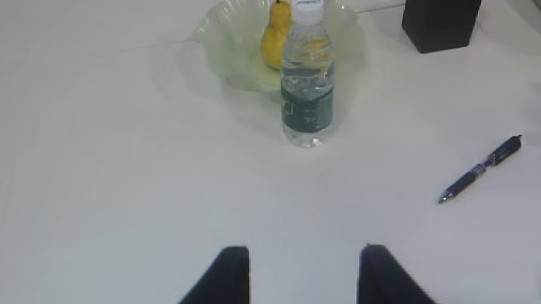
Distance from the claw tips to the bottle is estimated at 43 cm.
